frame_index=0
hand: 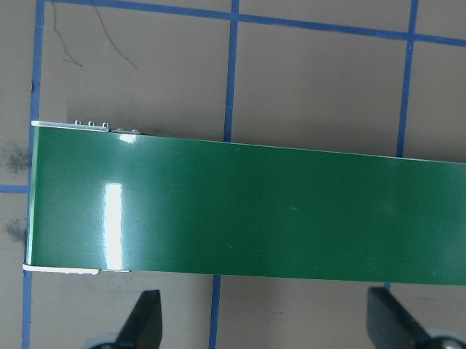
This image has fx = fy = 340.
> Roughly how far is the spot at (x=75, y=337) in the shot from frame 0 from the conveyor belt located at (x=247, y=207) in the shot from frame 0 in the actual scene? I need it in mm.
289 mm
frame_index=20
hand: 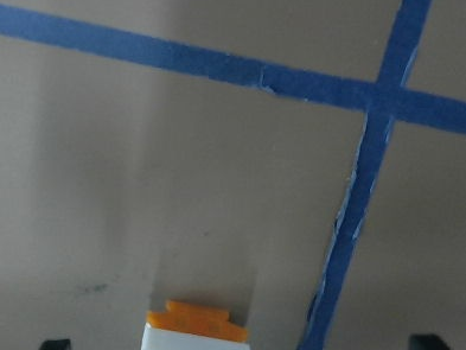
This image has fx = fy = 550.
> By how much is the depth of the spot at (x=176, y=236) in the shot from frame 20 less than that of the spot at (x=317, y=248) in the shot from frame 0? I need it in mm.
190 mm
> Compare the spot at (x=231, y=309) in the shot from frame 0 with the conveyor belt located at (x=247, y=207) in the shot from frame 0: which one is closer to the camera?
the conveyor belt located at (x=247, y=207) in the shot from frame 0
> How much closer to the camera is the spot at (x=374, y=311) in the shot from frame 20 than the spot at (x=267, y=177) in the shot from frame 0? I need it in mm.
169 mm
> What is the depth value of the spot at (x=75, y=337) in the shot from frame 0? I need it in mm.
436 mm
